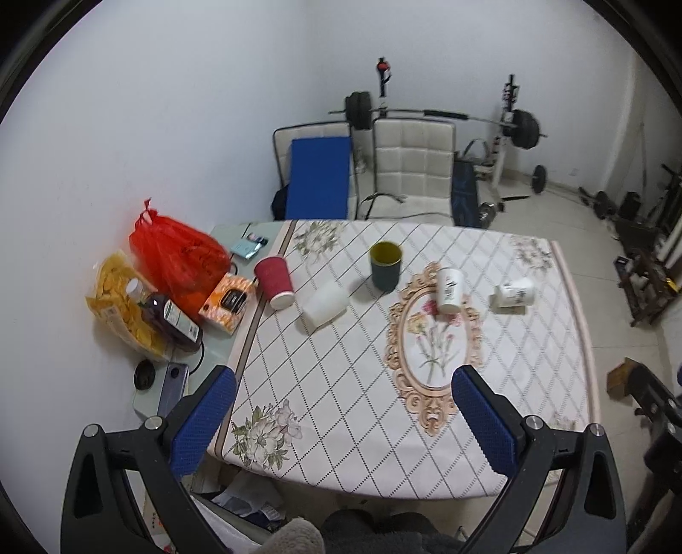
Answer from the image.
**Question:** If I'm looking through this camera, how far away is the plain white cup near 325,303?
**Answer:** About 21.5 inches.

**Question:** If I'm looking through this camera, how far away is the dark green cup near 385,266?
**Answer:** About 21.1 inches.

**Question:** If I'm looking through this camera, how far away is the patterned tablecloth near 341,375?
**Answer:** About 19.9 inches.

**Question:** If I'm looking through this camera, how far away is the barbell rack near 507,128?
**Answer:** About 56.2 inches.

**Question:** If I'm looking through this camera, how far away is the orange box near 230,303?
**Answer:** About 22.8 inches.

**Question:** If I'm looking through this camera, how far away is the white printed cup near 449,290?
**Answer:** About 20.6 inches.

